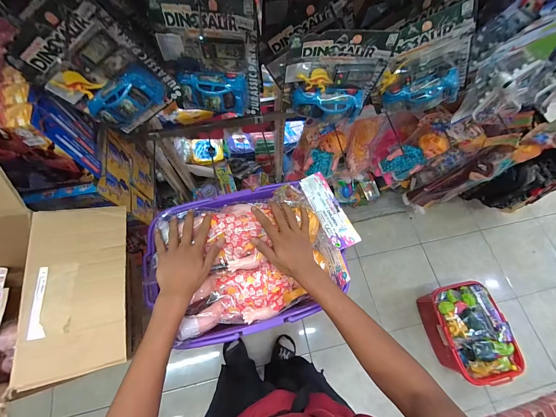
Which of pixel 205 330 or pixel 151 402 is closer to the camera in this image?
pixel 151 402

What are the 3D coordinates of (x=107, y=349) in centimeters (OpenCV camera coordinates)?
(-24.2, 20.0, 35.8)

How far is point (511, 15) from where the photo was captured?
51.9 centimetres

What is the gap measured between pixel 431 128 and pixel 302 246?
29.69 inches

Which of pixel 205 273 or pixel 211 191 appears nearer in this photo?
pixel 205 273

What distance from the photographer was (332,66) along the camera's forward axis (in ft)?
1.634

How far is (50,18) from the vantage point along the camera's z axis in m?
0.391

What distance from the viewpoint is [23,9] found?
0.442 m

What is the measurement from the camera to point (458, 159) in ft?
3.430

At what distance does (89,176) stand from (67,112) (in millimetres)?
142

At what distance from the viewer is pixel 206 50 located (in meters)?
0.470

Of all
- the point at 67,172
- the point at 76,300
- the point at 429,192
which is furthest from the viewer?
the point at 429,192

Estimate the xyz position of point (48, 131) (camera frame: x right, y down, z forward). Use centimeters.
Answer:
(-41.9, -14.1, 46.1)

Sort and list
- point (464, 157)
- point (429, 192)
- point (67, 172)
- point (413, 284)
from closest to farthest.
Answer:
point (67, 172), point (464, 157), point (429, 192), point (413, 284)

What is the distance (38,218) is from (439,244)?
175.0 centimetres

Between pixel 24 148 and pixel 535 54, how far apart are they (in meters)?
1.078

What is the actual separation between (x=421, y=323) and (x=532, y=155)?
901 mm

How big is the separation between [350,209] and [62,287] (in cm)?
131.7

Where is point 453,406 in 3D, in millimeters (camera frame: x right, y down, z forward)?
(217, 244, 310)

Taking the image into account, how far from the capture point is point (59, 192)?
0.610 m

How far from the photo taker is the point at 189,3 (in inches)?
16.96

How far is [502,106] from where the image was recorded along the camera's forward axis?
0.627m

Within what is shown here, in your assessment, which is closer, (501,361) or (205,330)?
(205,330)
